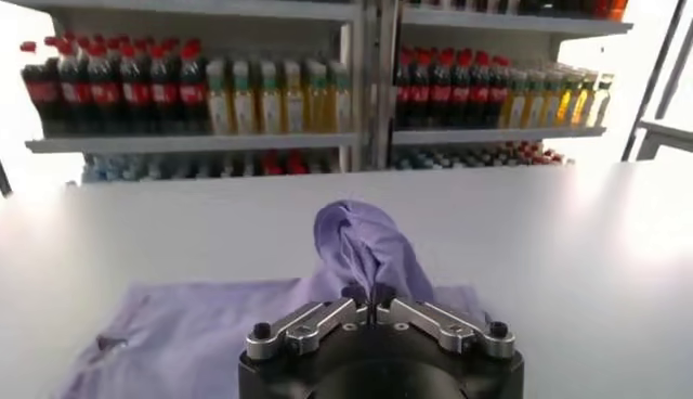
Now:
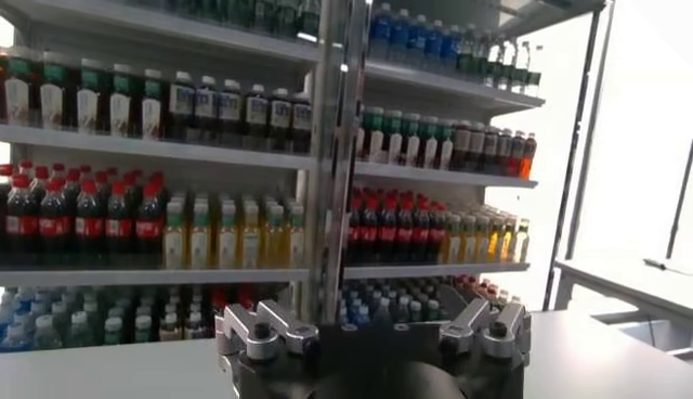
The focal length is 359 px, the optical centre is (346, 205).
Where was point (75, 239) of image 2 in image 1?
[126, 106]
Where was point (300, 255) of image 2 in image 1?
[347, 119]
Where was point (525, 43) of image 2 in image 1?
out of view
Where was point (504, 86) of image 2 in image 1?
out of view
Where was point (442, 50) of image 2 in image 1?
out of view
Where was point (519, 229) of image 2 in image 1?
[598, 86]
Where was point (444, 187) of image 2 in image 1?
[510, 43]
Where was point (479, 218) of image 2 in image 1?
[549, 74]
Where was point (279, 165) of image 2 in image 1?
[321, 17]
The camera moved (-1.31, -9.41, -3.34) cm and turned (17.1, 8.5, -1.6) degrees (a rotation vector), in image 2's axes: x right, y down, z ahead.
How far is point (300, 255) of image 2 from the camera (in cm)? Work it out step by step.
In image 1: (347, 119)
Lens distortion: small
Without the rotation = (347, 119) rotated by (-17.1, -8.5, 1.6) degrees = (295, 227)
Parallax in y = 227 - 255 = -28 px
Pixels from centre = 227 - 205 = 22 px
Depth = (focal length × move down - pixels from centre × move ahead) / parallax = (359 × (-9.41) - 22 × (-3.34)) / (-28) = (-3378.19 - (-73.48)) / (-28) = -3304.71 / (-28) = 118.0 cm
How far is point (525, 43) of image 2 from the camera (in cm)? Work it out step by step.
In image 1: out of view, so can't triangulate
Estimated depth ≈ 150.1 cm
